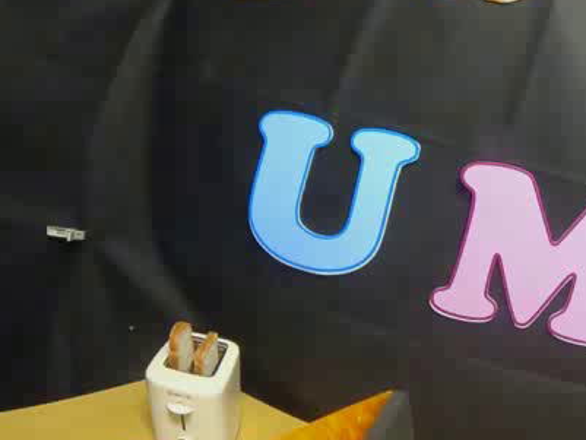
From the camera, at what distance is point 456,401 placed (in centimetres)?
76.0

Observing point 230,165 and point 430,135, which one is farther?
point 230,165

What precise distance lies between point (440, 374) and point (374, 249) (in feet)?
0.913

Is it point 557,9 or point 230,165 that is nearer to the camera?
point 557,9

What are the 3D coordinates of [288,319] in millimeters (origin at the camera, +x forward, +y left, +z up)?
(924, 19, -214)

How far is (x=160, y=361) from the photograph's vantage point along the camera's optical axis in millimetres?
687

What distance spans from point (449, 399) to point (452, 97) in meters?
0.617

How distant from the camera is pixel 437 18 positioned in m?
0.804

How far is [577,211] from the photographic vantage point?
0.670 metres

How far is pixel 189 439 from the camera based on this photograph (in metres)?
0.639

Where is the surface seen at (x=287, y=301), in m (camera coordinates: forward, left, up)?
(0.925, 0.019, -0.175)

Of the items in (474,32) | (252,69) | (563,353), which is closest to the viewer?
(563,353)

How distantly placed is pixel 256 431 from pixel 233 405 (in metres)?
0.105

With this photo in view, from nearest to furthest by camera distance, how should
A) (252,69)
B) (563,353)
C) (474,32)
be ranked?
(563,353), (474,32), (252,69)

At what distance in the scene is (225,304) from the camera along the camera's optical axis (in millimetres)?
1000

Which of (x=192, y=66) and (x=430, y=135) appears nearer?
(x=430, y=135)

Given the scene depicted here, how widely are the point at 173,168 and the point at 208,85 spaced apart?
217 mm

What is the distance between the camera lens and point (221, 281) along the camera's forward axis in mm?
1004

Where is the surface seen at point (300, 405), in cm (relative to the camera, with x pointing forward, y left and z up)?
(91.5, 2.1, -41.6)

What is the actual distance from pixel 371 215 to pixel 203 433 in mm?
509

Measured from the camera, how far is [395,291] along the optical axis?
819 millimetres

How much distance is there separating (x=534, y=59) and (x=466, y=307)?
516 mm

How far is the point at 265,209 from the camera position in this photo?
37.35 inches
